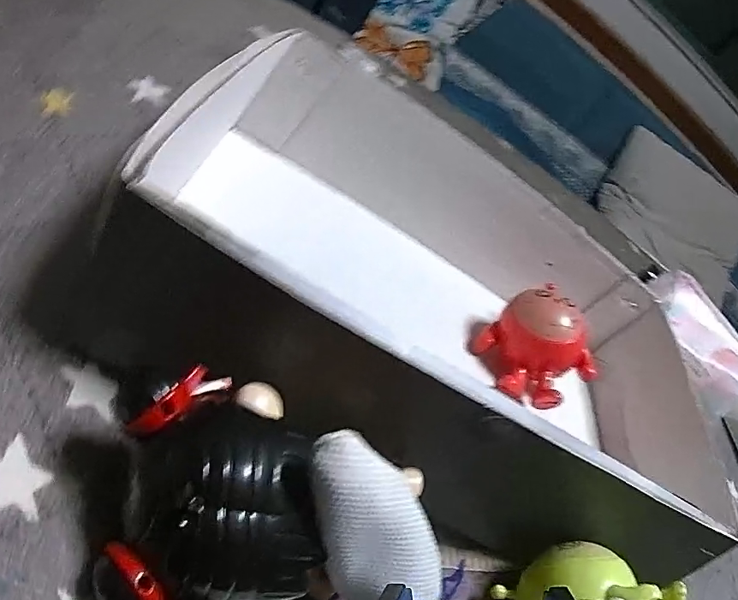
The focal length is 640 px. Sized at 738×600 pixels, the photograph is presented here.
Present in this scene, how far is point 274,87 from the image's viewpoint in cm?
32.2

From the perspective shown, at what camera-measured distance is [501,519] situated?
223mm

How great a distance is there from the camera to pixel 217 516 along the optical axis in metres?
0.14

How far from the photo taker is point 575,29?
6.907 feet

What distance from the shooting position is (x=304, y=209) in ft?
1.08

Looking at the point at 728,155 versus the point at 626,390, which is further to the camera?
the point at 728,155

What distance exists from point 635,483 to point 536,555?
58 millimetres

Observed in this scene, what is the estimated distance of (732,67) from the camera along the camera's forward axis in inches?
97.56

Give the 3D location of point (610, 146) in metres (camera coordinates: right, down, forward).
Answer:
(0.773, -0.542, 1.989)

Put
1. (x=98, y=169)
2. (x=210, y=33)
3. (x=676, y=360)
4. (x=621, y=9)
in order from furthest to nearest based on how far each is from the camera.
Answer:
(x=621, y=9) → (x=210, y=33) → (x=676, y=360) → (x=98, y=169)

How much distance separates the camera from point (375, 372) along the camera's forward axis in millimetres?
182

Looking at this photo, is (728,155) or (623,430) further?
(728,155)

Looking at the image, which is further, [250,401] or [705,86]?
[705,86]

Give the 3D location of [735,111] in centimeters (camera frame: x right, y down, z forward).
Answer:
(158.0, -94.5, 246.0)

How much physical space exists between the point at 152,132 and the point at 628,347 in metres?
0.31

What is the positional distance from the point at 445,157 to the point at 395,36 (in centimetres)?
129.3

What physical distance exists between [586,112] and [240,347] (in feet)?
6.51

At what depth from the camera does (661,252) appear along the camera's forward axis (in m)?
1.93

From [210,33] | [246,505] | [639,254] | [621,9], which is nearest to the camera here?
[246,505]

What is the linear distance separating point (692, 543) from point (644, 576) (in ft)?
0.10

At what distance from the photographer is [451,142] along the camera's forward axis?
335 mm

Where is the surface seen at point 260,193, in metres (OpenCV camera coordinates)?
(-0.055, -0.055, 0.317)

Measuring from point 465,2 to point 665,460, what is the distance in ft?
5.03
